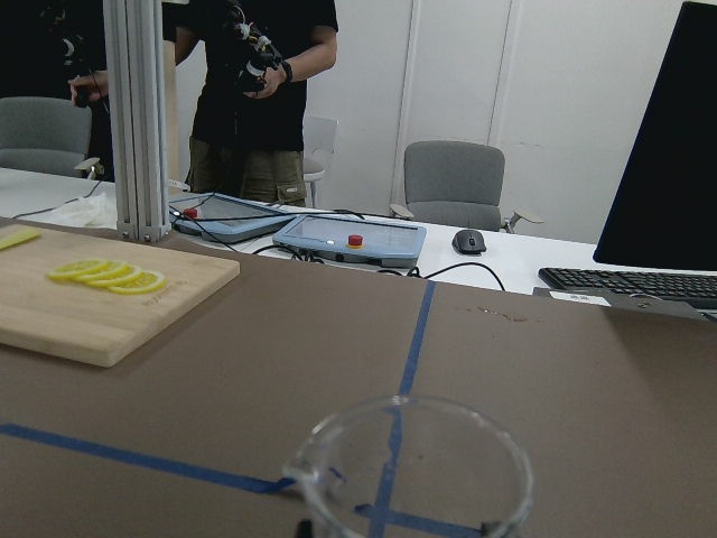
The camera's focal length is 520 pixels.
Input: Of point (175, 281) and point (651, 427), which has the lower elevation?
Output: point (651, 427)
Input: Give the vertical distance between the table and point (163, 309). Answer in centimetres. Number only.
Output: 1.8
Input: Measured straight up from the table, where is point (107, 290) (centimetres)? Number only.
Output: 2.0
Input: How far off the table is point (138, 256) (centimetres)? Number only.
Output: 2.1
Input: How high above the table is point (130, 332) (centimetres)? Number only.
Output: 1.8
